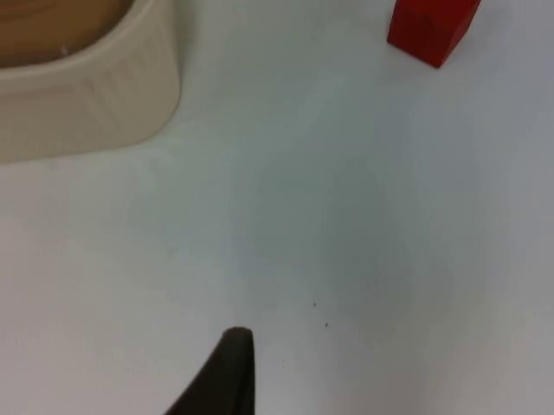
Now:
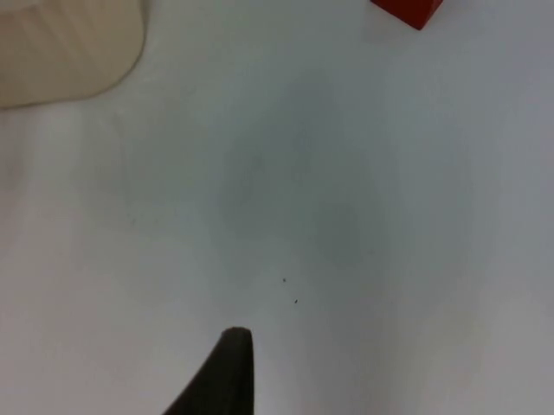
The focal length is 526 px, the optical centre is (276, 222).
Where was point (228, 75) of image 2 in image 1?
[259, 120]
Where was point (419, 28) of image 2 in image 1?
[438, 67]
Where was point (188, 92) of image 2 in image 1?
[221, 137]
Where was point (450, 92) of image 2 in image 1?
[472, 124]
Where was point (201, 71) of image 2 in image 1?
[233, 117]
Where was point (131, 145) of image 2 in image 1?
[170, 188]
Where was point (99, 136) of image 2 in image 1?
[140, 181]
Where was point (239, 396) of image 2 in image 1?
on the gripper
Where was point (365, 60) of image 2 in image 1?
[387, 99]
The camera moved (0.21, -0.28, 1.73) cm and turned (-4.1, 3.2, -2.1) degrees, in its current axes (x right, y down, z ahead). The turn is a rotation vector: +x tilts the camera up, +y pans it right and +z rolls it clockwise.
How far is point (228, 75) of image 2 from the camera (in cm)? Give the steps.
In image 1: (259, 120)
Lens distortion: small
With the camera's turn undone = (259, 120) rotated by (4.1, -3.2, 2.1) degrees = (233, 79)
Disparity in x = 233 − 228 = 5 px, too small to triangulate
Depth by eye ≈ 40.2 cm
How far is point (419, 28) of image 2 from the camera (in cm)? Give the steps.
In image 1: (438, 67)
Lens distortion: small
With the camera's turn undone = (438, 67) rotated by (4.1, -3.2, 2.1) degrees = (416, 34)
Disparity in y = 34 − 28 = 6 px, too small to triangulate
Depth by eye ≈ 40.9 cm
